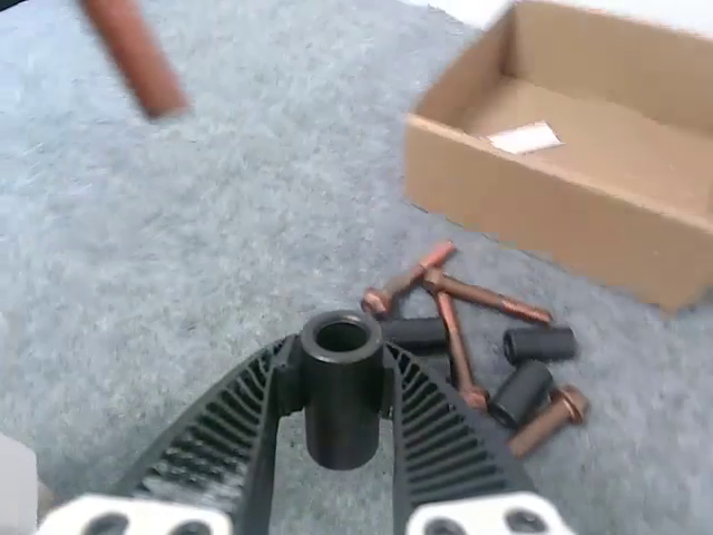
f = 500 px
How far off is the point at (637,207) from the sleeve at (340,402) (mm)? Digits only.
207
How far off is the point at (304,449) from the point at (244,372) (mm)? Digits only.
159
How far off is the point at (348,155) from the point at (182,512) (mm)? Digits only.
338
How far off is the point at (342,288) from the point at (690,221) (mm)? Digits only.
188
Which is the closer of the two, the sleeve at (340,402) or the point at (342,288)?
sleeve at (340,402)
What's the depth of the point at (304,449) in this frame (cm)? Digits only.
25.3
